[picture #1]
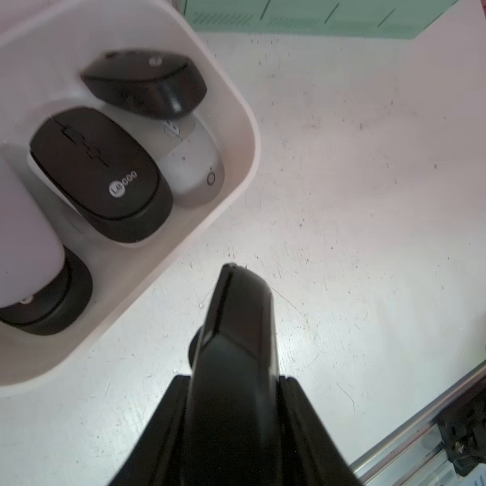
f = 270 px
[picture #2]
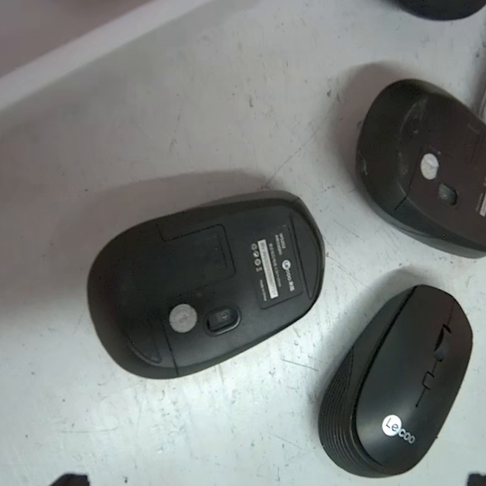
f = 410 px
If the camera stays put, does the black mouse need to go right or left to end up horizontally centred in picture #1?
right
